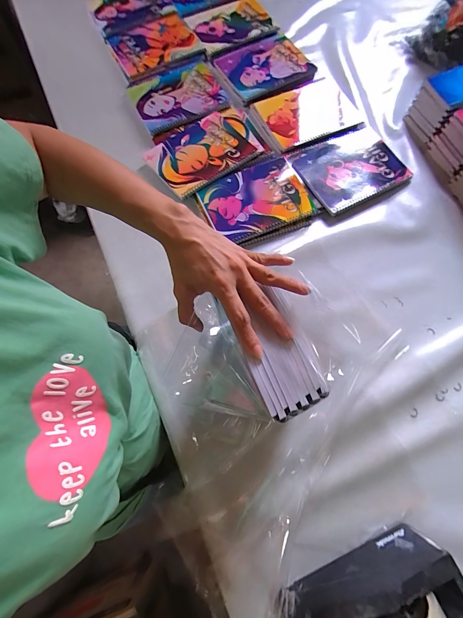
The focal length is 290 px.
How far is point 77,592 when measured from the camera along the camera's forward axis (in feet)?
3.022

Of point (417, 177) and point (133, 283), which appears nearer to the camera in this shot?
point (133, 283)

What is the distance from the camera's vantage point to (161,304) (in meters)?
0.502

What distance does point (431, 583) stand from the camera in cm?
31.6

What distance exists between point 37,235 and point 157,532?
43.77 inches

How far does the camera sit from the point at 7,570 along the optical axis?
172 mm

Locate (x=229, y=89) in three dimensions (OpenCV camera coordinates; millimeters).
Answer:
(-4, -501, 657)

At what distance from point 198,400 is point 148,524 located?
87.7 cm

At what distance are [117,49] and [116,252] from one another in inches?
21.49

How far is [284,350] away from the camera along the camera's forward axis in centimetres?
29.4

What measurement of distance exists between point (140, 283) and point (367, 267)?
1.369 feet

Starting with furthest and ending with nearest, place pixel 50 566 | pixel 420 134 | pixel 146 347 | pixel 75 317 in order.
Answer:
pixel 420 134
pixel 146 347
pixel 75 317
pixel 50 566

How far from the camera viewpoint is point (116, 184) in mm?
301

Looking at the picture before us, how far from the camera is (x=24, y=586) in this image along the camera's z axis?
182 mm

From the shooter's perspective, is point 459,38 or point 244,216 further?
point 459,38

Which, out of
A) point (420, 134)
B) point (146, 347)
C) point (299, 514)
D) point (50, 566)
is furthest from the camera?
point (420, 134)

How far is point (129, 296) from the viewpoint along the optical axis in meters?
0.515

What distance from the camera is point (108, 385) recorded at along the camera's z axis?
0.274 metres

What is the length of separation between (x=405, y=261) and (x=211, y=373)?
41.3 centimetres

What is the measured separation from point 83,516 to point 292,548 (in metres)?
0.317

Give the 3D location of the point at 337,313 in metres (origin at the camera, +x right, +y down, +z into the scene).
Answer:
(0.188, 0.007, 0.512)

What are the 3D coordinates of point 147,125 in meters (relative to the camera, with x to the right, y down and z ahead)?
(-0.179, -0.390, 0.615)

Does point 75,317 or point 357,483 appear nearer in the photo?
point 75,317
